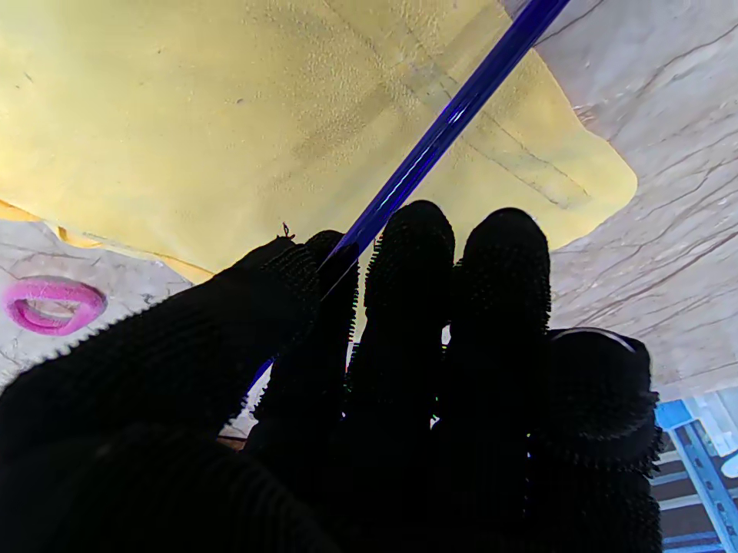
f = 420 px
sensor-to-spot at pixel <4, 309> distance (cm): 16.7
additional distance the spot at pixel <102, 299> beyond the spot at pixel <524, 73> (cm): 7.2
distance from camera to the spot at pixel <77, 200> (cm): 12.8
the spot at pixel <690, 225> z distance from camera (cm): 15.6
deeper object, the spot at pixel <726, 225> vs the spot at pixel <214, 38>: spot at pixel <726, 225>
